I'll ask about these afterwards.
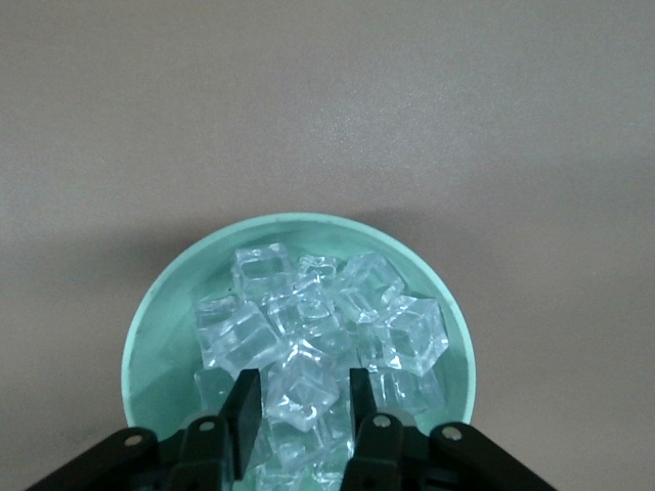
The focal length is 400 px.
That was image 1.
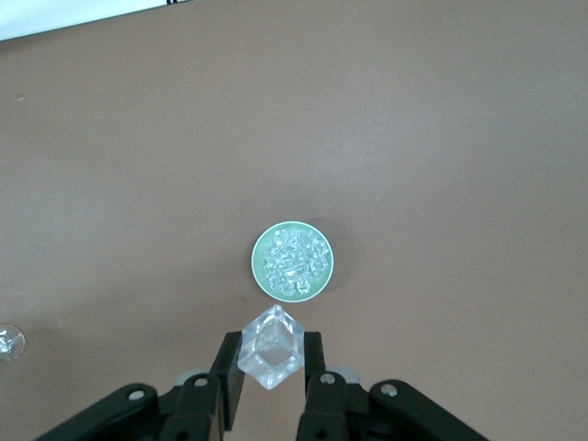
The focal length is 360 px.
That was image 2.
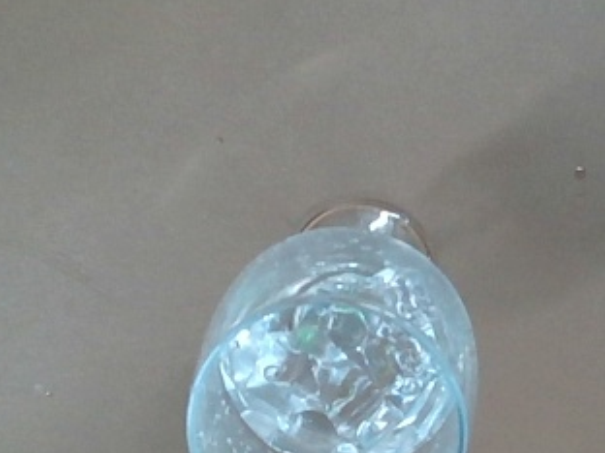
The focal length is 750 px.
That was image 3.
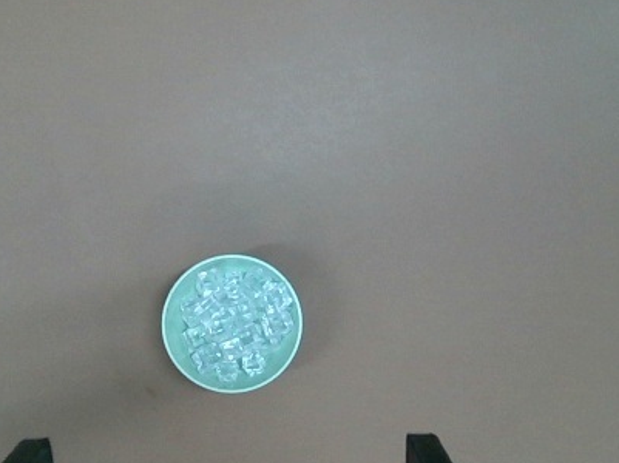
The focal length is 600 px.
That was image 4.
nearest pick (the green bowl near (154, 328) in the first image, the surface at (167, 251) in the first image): the green bowl near (154, 328) in the first image
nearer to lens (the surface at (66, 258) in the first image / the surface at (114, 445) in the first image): the surface at (114, 445) in the first image
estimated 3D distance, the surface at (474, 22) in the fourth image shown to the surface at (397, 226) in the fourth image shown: 8.9 inches
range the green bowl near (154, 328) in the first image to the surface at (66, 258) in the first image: 3.0 inches
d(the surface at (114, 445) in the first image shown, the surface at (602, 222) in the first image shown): 9.0 inches
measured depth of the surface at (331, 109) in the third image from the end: 24.3 inches
